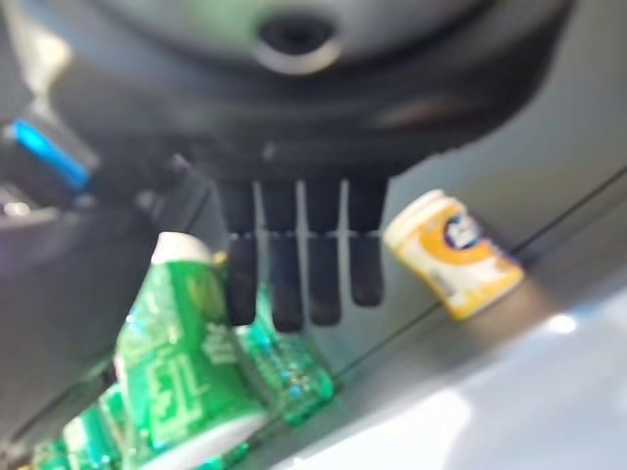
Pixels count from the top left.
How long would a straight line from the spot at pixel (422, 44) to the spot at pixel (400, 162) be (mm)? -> approximately 25 mm
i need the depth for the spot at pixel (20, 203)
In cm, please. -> approximately 7.3 cm
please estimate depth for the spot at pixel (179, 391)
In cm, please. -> approximately 8.3 cm
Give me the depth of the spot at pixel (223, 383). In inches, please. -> approximately 3.4 in
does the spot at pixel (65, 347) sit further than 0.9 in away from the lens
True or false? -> true
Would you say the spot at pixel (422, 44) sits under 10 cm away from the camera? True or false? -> true
